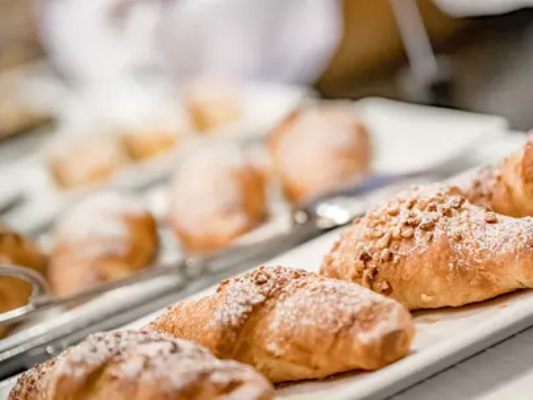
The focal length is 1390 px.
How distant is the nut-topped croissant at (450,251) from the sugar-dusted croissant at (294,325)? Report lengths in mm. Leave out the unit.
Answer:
94
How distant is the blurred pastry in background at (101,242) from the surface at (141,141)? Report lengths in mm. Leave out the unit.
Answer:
257
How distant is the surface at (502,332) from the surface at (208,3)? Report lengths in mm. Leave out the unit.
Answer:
702
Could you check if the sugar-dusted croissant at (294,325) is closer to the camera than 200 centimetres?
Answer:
yes
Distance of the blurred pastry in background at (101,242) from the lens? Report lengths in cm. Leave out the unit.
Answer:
101.5
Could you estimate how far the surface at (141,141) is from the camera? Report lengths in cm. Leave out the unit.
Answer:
125.8
